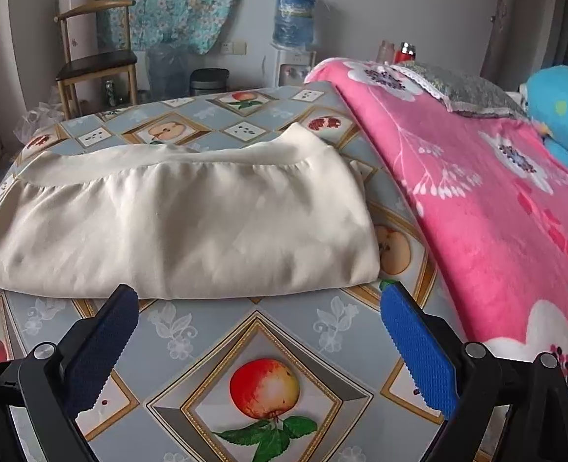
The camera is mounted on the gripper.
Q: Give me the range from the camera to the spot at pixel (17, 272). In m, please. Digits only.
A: 0.221
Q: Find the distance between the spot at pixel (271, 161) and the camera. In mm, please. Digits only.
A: 392
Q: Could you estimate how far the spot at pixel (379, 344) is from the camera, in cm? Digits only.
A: 25.7
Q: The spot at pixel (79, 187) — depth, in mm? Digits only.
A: 318
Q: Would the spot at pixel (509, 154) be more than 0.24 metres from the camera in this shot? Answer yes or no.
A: yes
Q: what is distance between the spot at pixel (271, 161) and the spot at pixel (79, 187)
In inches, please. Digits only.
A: 10.1
